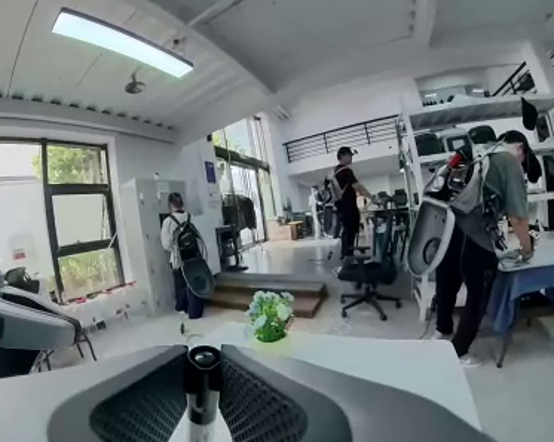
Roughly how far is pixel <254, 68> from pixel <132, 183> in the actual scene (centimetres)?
202.7 centimetres
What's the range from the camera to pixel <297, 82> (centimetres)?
274.0 centimetres
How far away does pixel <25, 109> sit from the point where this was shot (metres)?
1.327 metres
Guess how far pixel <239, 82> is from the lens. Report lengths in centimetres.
269.3 centimetres
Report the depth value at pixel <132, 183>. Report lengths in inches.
93.5 inches
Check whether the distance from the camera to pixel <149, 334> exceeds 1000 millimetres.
yes
